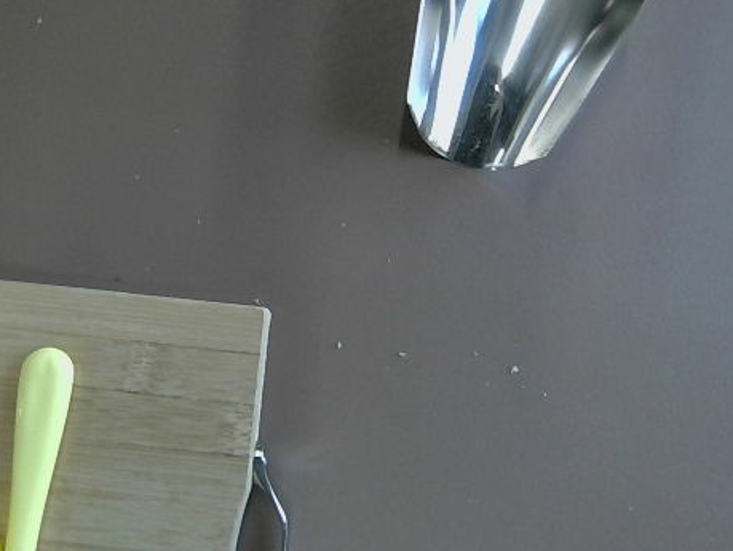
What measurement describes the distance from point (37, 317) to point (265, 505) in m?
0.13

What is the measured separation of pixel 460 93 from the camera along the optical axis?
0.33 metres

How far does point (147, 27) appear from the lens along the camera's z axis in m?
0.34

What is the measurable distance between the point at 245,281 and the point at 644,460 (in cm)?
19.9

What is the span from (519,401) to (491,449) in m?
0.03

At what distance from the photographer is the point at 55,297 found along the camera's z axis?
321 mm

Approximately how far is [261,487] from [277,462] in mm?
13

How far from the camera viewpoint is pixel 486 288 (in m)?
0.34

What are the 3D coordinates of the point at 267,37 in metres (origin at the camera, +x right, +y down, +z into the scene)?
(-0.047, -0.113, 0.344)

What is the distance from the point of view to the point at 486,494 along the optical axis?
0.34 m

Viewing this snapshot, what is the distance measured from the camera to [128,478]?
12.58 inches

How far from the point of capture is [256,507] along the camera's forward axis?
1.095ft

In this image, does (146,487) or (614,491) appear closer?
(146,487)

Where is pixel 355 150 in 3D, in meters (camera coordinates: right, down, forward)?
(-0.005, -0.058, 0.344)

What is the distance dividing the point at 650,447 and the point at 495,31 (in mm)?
200

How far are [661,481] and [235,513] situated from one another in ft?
0.63

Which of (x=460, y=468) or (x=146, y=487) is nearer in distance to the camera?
(x=146, y=487)

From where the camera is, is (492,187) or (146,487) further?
(492,187)

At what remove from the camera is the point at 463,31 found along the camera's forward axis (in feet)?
1.06

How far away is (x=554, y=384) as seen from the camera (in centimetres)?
34.3

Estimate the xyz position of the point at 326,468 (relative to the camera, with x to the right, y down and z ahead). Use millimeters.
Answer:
(-18, 88, 339)
